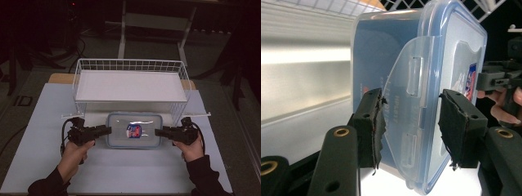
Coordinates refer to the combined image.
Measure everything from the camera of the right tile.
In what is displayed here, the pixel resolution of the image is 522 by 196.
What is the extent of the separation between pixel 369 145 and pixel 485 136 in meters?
0.050

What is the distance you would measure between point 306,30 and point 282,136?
0.147 meters

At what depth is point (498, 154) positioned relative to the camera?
0.060m

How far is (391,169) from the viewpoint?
152mm

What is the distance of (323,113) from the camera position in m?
0.200

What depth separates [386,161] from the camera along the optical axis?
0.154m

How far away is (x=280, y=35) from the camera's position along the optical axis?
0.670 ft

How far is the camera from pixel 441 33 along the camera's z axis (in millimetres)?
98

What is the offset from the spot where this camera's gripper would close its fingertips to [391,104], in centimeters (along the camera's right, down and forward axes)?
(-1.2, -0.3, 1.7)

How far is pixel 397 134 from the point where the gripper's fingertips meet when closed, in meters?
0.028

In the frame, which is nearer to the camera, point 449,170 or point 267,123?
point 267,123

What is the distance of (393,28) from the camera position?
4.72 inches

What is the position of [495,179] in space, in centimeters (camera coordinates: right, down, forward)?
(3.9, 3.0, 6.4)

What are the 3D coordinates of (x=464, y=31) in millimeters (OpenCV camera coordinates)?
(72, -65, 171)

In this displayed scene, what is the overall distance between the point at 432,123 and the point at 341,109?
13.8 cm

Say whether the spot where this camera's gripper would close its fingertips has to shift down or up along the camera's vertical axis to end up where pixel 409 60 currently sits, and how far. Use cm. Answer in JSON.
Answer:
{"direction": "up", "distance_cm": 3.1}

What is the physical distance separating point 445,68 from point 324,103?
0.455ft

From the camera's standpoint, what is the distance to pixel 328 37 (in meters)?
0.259

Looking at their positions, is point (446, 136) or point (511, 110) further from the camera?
point (511, 110)

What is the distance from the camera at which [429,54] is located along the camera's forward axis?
0.100 m

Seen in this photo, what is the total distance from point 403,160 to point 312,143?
94 millimetres

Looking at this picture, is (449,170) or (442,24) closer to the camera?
(442,24)

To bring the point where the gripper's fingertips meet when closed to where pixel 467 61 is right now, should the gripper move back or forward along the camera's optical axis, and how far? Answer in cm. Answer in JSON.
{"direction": "forward", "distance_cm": 8.5}

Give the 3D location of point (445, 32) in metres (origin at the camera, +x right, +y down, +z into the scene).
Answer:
(0.032, -0.038, 0.102)

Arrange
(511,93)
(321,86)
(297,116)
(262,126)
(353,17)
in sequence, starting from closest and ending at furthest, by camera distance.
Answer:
(262,126) < (297,116) < (321,86) < (511,93) < (353,17)

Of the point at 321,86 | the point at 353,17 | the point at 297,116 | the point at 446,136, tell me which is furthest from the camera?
the point at 353,17

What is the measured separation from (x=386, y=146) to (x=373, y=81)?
54mm
